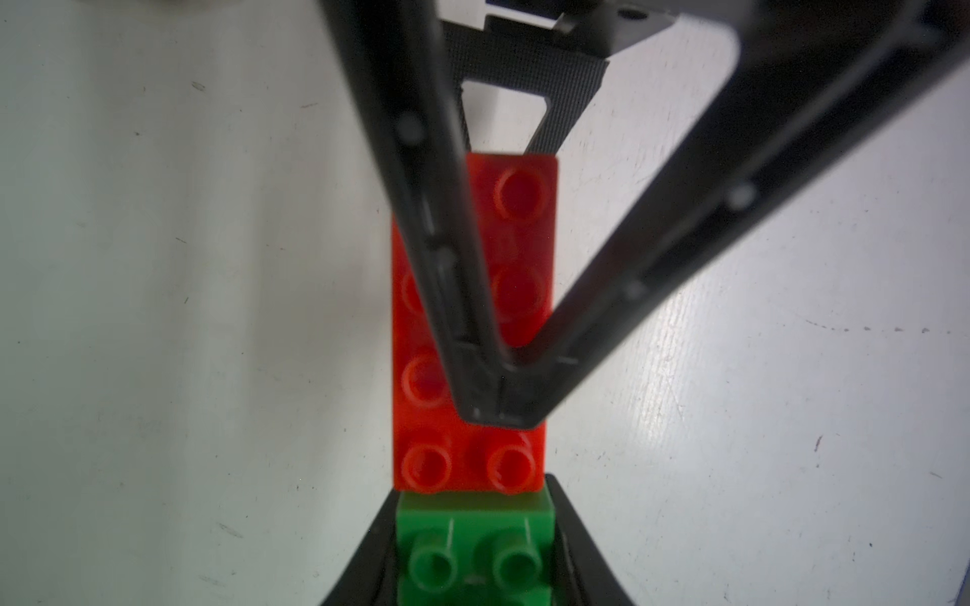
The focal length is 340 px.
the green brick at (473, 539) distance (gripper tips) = 2.7 cm.
